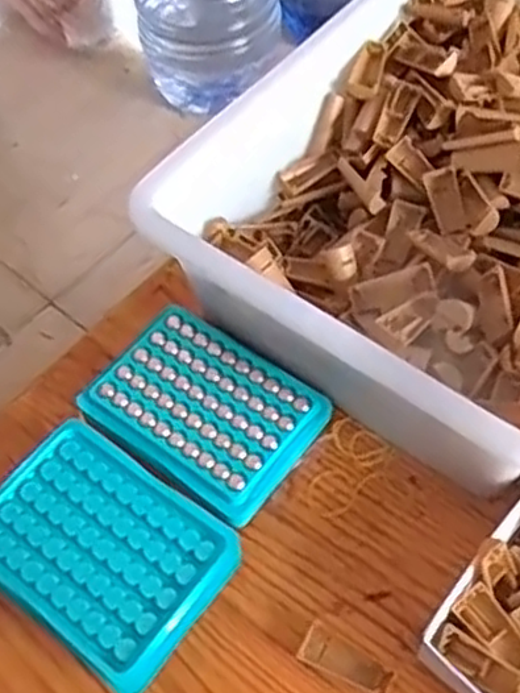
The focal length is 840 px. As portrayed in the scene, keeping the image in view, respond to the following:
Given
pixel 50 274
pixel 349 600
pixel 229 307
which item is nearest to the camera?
pixel 349 600

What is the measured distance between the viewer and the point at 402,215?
1.808 ft

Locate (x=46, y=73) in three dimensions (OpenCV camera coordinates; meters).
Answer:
(-0.401, -0.514, 1.578)

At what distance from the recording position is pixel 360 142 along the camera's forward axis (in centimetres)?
56.7

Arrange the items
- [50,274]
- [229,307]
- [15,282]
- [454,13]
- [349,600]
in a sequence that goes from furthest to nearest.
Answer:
[50,274]
[15,282]
[454,13]
[229,307]
[349,600]

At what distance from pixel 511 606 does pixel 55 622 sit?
0.238 meters

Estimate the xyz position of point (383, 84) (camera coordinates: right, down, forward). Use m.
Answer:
(0.085, -0.180, 0.571)

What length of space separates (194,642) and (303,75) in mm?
360

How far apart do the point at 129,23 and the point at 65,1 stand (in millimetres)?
124

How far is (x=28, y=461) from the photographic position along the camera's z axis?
48.8 centimetres

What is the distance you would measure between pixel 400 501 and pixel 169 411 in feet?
0.488

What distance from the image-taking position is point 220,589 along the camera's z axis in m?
0.471

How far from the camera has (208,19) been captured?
146.3 centimetres

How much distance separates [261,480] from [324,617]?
0.083m

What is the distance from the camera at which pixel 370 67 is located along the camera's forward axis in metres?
0.584

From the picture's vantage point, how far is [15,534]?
0.468 m

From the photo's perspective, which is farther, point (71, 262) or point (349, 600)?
point (71, 262)

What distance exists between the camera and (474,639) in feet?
1.400

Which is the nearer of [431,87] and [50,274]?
[431,87]

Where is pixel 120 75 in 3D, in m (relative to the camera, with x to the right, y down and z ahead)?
(-0.260, -0.505, 1.561)

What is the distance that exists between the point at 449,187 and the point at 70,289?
33.11 inches

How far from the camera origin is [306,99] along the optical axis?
56.5 centimetres

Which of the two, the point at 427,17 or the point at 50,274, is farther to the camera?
the point at 50,274
